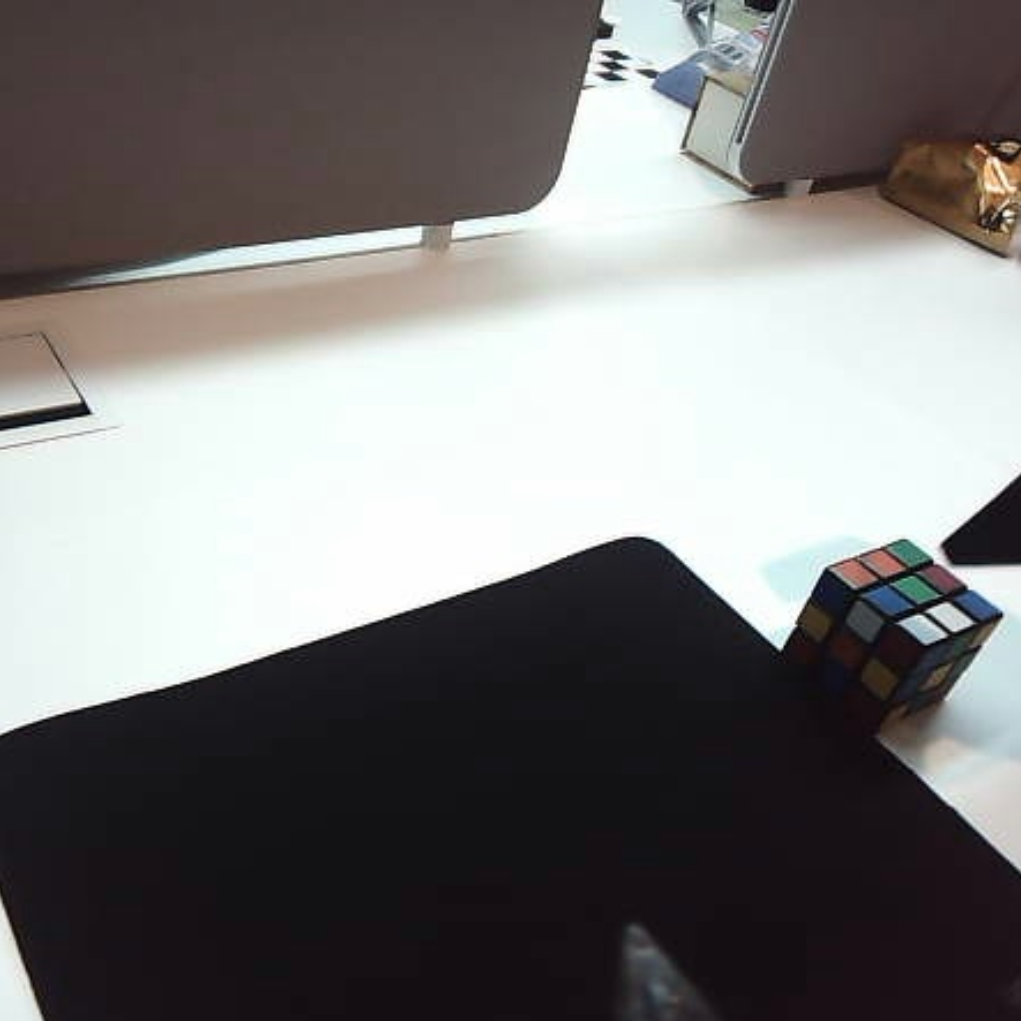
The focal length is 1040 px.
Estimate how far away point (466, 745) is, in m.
0.445
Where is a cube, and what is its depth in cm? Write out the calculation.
Pixel: (895, 628)
Edge pixels: (818, 580), (953, 685)
Apparent span = √((953 − 818)² + (685 − 580)²) = 171 px
Physical span ≈ 8.0 cm
Distance from the camera = focal length × physical span ÷ apparent span = 1040 × 8.0 ÷ 171 = 48.7 cm
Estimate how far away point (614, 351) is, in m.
0.727
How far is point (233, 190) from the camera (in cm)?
68.9
